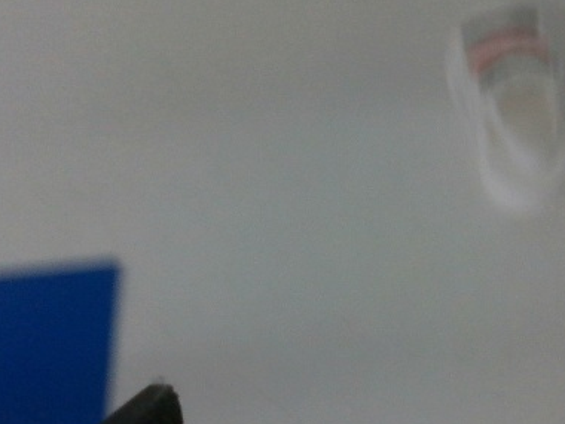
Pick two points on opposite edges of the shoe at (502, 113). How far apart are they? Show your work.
Physical span ~ 5.0 cm
Edge pixels: (468, 126), (560, 94)
Apparent span = sqrt((560 - 468)**2 + (126 - 94)**2) = 97 px
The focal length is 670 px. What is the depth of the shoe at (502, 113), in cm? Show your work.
Depth = focal length * physical span / apparent span = 670 * 5.0 / 97 = 34.5 cm
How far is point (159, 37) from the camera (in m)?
0.45
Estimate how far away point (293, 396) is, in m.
0.34
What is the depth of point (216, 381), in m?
0.35
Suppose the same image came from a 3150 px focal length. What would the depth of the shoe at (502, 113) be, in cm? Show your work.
Depth = focal length * physical span / apparent span = 3150 * 5.0 / 97 = 162.4 cm
